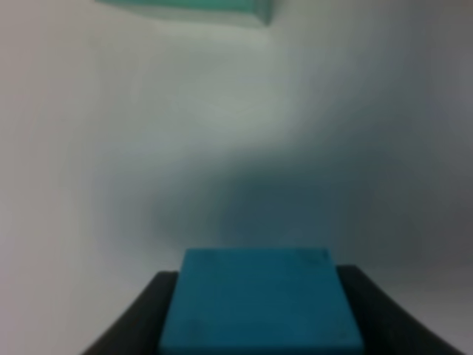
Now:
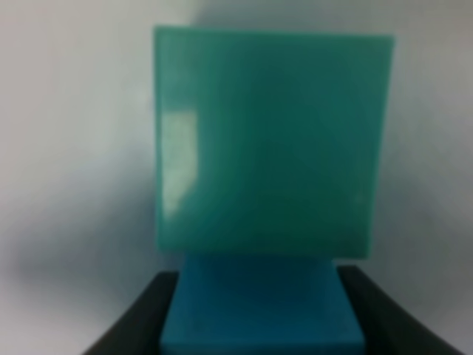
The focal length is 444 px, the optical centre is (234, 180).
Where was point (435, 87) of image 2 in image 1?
out of view
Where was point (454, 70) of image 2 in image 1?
out of view
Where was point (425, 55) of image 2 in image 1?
out of view
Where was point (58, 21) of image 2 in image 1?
out of view
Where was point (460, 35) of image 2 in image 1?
out of view
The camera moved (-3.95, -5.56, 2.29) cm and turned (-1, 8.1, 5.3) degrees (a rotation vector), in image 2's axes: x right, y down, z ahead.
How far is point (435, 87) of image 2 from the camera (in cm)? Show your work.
In image 1: out of view, so can't triangulate
Depth: about 11.3 cm
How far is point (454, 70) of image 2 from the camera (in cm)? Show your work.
In image 1: out of view, so can't triangulate
Depth: about 11.2 cm
